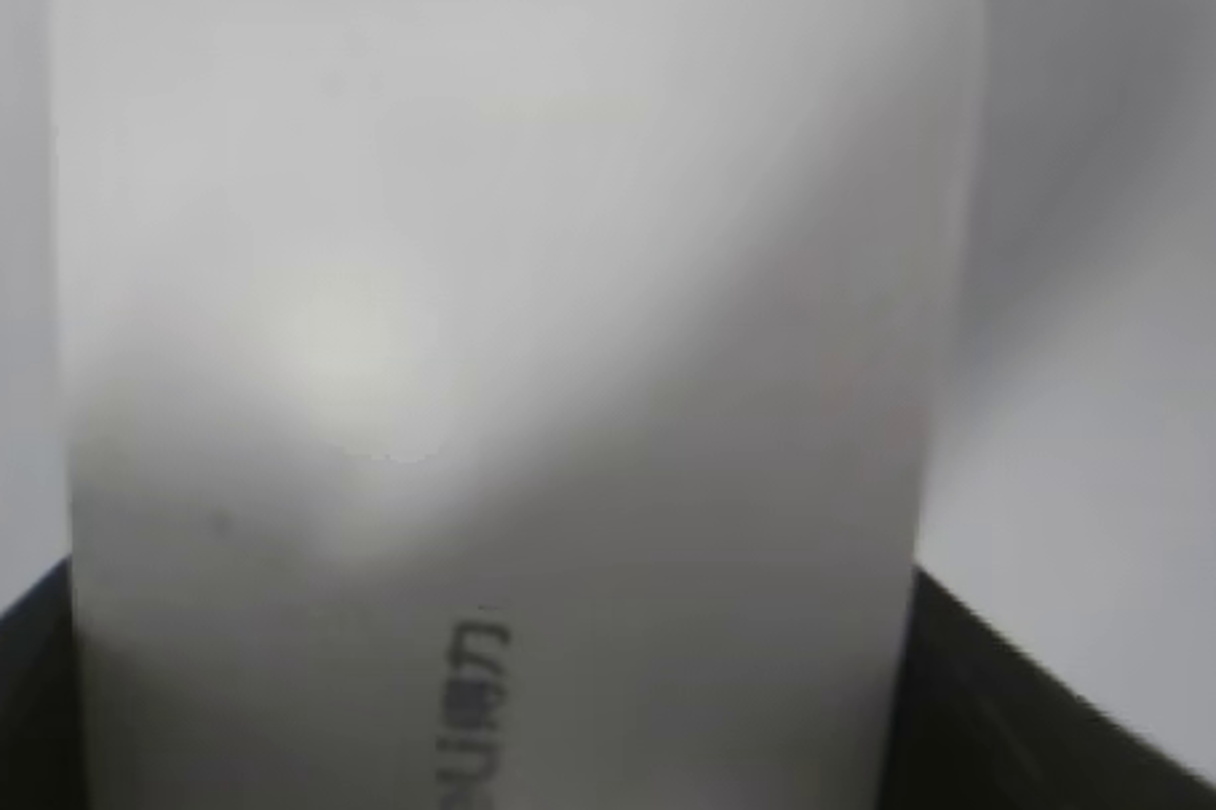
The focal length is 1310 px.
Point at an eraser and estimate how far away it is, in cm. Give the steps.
Location: (506, 426)
Opposite edges: (65, 415), (928, 415)
Size in the image = 928 - 65 = 863 px
True size: about 6.0 cm
Distance from the camera = focal length * true size / size in the image = 1310 * 6.0 / 863 = 9.1 cm
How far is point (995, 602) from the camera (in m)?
0.221
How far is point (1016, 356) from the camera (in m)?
0.217
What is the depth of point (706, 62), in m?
0.085
